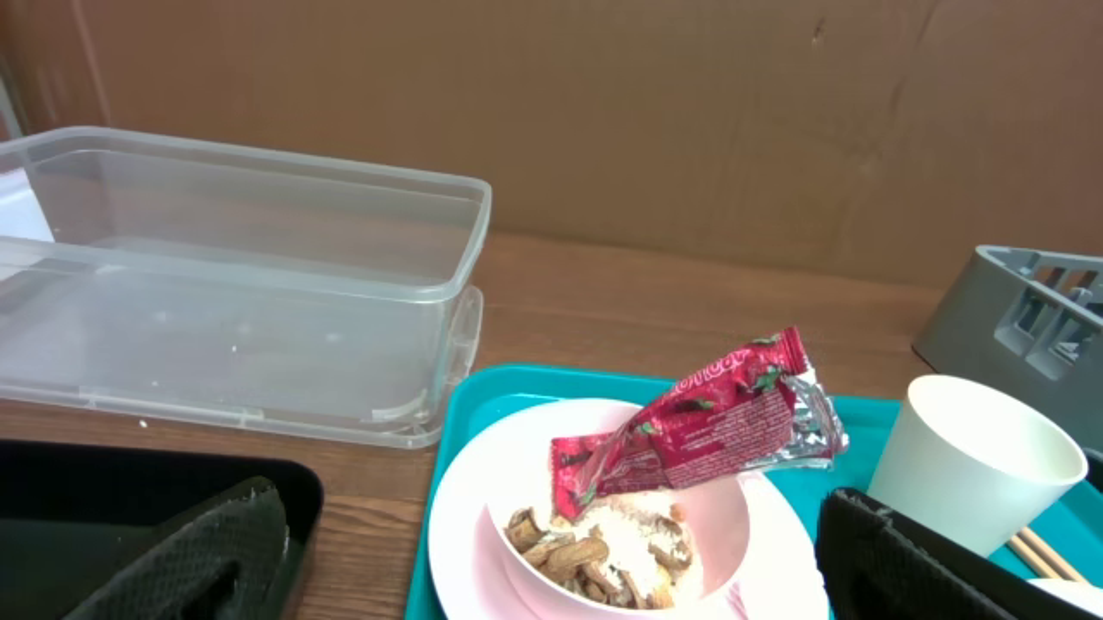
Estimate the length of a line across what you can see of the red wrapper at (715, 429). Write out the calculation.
Physical span ≈ 12.8 cm
Edge pixels: (556, 488), (821, 391)
Span in the image = √((821 − 556)² + (488 − 391)²) = 282 px
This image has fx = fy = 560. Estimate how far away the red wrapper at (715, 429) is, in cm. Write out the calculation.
Depth = focal length × physical span ÷ span in the image = 560 × 12.8 ÷ 282 = 25.4 cm
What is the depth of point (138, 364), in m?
0.310
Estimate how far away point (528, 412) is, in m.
0.325
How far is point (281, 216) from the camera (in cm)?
43.1
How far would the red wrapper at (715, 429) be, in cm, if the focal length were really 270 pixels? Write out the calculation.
Depth = focal length × physical span ÷ span in the image = 270 × 12.8 ÷ 282 = 12.3 cm
